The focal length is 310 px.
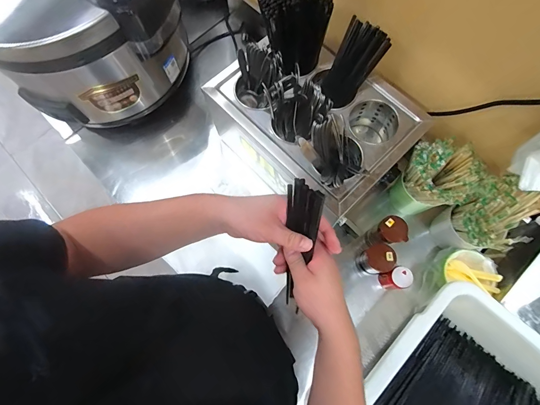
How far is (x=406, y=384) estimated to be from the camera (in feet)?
2.060

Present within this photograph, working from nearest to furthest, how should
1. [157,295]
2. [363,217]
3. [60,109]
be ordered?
1. [157,295]
2. [60,109]
3. [363,217]

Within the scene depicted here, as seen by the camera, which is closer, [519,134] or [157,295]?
[157,295]

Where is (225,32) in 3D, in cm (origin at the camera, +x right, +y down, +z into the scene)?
(-14.6, -55.1, 99.8)

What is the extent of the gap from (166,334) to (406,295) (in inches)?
24.73

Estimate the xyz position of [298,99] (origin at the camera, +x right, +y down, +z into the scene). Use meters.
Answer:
(0.058, -0.209, 0.625)

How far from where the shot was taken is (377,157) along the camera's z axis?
60.0cm

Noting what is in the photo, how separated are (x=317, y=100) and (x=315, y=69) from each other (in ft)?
0.405

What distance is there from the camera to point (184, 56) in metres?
0.835

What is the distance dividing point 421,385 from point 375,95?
61.1 centimetres

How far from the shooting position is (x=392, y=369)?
1.745 ft

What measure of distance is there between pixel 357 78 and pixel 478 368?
0.665m

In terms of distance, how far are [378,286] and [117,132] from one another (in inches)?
33.15

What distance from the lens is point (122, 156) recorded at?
1.022 metres

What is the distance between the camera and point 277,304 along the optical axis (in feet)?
2.393

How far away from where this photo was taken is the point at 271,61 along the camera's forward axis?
2.021ft

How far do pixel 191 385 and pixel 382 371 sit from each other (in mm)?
388

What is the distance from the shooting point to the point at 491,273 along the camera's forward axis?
66.7cm

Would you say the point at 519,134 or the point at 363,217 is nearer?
the point at 519,134

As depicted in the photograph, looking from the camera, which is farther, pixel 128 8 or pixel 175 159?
pixel 175 159

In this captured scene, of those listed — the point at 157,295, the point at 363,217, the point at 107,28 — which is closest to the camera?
the point at 157,295

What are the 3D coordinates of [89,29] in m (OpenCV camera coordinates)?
(-0.350, -0.336, 0.596)

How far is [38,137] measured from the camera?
194.4 cm
